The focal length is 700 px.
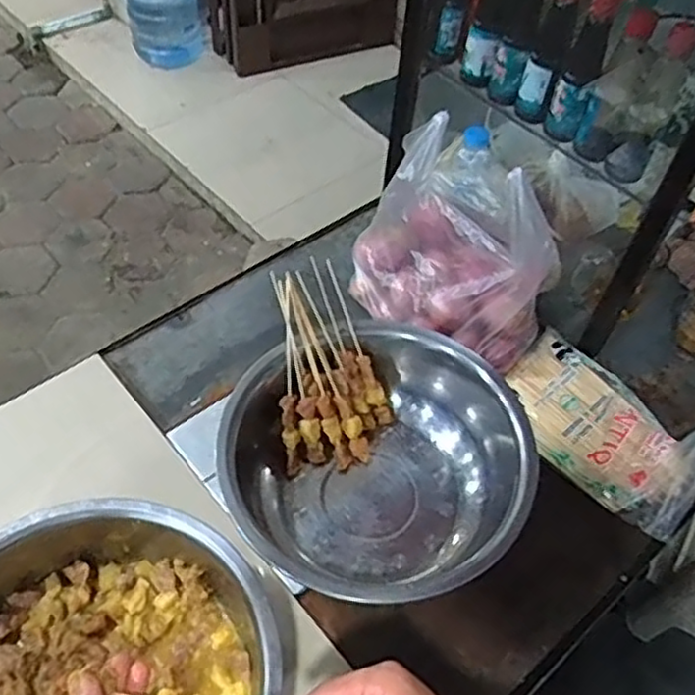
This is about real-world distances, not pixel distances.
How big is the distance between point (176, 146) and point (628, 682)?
6.868 ft

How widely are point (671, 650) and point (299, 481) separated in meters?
1.146

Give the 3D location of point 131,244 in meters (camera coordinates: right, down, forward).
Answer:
(-0.676, -0.320, 2.196)

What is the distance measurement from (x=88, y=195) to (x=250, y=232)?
0.578 m

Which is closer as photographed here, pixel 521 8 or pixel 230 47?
pixel 521 8

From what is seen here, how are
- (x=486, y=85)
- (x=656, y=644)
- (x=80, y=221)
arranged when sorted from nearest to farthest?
(x=486, y=85)
(x=656, y=644)
(x=80, y=221)

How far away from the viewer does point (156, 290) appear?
2076 mm

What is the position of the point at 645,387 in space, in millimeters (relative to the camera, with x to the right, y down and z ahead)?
(374, 50, 883)

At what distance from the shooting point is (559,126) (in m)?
0.762

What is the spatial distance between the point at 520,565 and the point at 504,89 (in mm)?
521

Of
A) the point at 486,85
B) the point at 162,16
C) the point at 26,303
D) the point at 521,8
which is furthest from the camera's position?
the point at 162,16

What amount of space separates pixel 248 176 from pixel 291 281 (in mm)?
1729

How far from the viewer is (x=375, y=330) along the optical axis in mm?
771

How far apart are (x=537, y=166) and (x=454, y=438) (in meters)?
0.463

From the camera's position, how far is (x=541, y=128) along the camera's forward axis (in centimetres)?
77.6

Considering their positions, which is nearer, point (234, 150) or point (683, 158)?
point (683, 158)

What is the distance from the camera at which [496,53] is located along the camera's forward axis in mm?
770

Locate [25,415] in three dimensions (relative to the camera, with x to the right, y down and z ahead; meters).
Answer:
(-0.350, 0.074, 0.765)

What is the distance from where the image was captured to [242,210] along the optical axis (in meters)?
2.281

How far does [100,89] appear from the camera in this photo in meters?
2.618

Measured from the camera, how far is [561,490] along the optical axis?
799 millimetres

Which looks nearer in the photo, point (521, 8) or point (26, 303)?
point (521, 8)

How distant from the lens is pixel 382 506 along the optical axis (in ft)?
2.487
